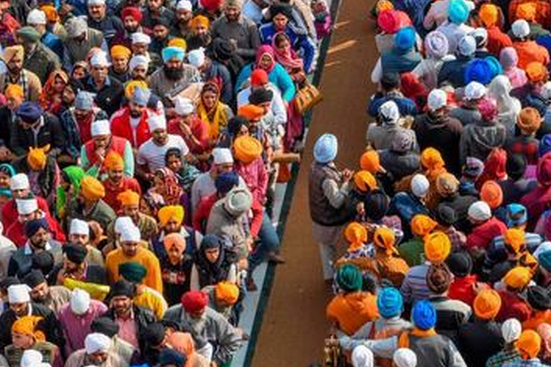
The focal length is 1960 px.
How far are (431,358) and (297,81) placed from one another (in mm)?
5440

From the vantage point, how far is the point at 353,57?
2421cm

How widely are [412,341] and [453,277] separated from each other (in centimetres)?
85

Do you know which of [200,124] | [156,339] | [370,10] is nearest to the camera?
[156,339]

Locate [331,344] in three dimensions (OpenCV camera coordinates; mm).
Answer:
(495, 1411, 17285)

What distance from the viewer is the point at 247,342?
19651 millimetres

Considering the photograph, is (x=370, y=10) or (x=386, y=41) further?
(x=370, y=10)

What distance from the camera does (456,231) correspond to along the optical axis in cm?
1771

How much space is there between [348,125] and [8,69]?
4.14 metres

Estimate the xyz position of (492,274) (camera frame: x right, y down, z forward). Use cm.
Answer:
(192, 80, 1730)

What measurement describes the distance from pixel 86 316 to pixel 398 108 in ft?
13.7

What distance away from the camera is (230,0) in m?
21.3

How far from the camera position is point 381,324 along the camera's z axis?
17.1m

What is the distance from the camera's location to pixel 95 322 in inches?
667

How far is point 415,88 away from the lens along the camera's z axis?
2011cm

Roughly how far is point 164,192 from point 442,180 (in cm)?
274

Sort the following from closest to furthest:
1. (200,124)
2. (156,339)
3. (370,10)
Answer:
(156,339), (200,124), (370,10)

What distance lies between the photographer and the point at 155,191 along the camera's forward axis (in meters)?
18.8

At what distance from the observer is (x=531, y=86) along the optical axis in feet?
64.1

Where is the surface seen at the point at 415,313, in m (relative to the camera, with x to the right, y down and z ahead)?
(1.20, 1.10, 16.71)

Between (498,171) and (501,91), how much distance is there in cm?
116
